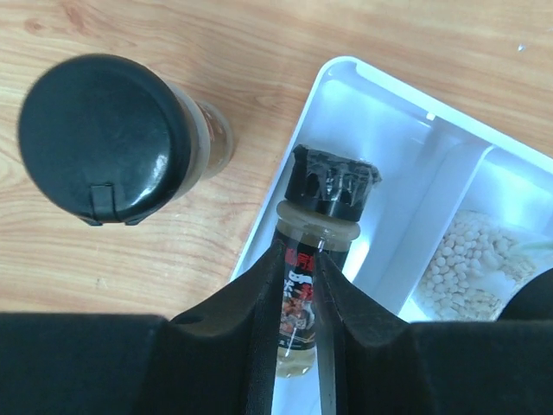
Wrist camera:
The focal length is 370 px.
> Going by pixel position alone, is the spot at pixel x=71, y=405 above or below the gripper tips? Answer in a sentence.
The spot at pixel x=71, y=405 appears below the gripper tips in the image.
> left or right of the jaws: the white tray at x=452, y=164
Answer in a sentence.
With respect to the fingers, the white tray at x=452, y=164 is located on the right.
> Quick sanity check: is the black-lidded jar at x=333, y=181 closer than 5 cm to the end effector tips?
Yes.
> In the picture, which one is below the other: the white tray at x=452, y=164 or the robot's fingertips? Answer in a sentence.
The robot's fingertips appear below the white tray at x=452, y=164 in the picture.
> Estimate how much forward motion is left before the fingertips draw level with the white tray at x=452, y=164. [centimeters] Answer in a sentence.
Depth-wise, along the approach, the white tray at x=452, y=164 lies in front of the fingers by 5.5 cm.
